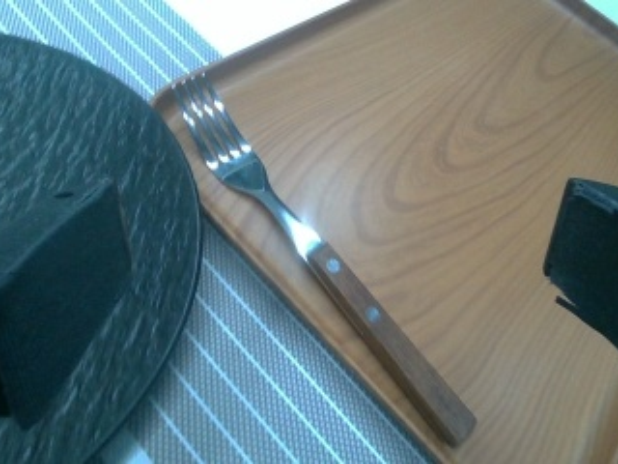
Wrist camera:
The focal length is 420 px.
- Could you figure out which of the point at (541, 47) and the fork at (311, 254) is farther away?
- The point at (541, 47).
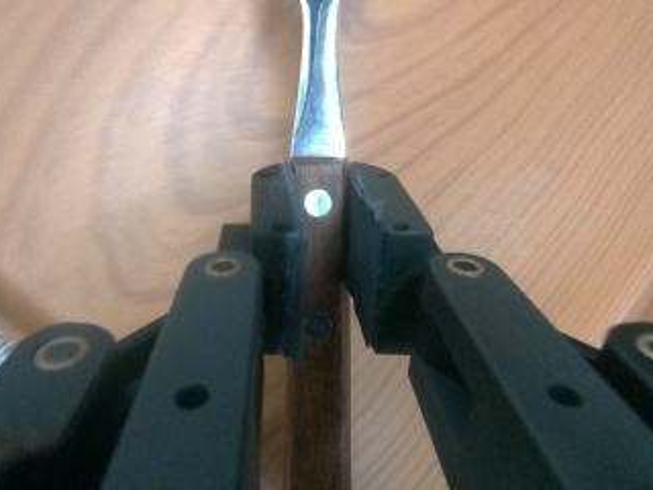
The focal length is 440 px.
- Could you figure out which of the brown wooden handle at (321, 266) and the point at (247, 284) is farther away?
- The brown wooden handle at (321, 266).
